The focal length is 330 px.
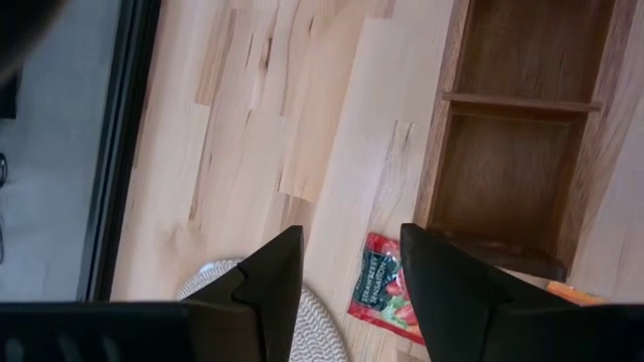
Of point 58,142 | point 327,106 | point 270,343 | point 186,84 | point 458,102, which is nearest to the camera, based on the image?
point 270,343

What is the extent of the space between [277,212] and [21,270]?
2673 mm

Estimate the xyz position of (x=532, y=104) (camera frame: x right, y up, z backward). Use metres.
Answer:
(0.103, 0.040, -0.160)

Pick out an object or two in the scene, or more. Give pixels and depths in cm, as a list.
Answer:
- round woven mat (314, 333): 25.9 cm
- red sachet (385, 288): 23.7 cm

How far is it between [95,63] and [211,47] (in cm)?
193.4

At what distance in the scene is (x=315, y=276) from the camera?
0.265m

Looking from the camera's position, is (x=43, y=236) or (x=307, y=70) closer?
(x=307, y=70)

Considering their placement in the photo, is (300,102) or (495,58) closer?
(495,58)

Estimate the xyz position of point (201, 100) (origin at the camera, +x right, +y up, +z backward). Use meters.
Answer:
(-0.118, 0.081, -0.313)

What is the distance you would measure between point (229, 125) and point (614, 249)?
293 millimetres

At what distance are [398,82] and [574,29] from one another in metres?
0.105

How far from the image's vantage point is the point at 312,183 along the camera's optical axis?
265 mm

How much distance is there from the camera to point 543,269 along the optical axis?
14.6 centimetres

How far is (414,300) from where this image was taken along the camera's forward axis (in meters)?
0.093

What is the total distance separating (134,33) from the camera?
32.5 centimetres

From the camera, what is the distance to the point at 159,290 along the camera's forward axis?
0.340m

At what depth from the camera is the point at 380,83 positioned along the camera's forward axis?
242mm

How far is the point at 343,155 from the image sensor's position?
0.835 feet
